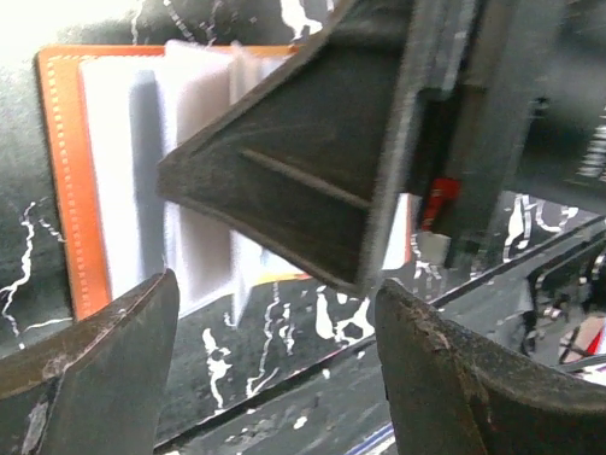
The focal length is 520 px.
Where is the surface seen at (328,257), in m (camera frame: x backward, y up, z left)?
(-0.136, -0.008, -0.006)

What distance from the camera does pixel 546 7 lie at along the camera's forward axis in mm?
110

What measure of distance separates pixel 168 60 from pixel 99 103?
30mm

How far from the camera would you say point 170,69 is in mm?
191

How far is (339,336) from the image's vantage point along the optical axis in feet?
0.935

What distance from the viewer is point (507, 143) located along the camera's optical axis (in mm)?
121

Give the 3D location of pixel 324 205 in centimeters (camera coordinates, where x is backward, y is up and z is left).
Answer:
(-13.6, 0.6, -0.5)

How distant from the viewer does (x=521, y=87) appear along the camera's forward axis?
116 millimetres

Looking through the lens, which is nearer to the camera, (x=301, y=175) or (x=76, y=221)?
(x=301, y=175)

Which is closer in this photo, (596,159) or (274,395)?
(596,159)

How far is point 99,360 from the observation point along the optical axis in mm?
86

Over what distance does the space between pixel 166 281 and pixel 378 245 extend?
57 mm

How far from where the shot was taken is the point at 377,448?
32.3 centimetres

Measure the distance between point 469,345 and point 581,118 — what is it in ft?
0.211

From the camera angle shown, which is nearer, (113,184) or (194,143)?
(194,143)

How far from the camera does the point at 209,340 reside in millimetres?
233

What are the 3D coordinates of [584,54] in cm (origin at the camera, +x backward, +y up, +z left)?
(-12.0, 3.9, -6.4)

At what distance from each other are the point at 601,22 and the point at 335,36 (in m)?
0.061

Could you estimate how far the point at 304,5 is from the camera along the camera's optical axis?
0.232 m

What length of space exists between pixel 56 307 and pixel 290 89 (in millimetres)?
122

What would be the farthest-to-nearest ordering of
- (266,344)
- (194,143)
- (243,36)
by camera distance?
1. (266,344)
2. (243,36)
3. (194,143)

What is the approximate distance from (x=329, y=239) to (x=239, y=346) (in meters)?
0.126

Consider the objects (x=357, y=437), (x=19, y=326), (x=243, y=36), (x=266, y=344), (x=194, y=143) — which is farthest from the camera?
(x=357, y=437)
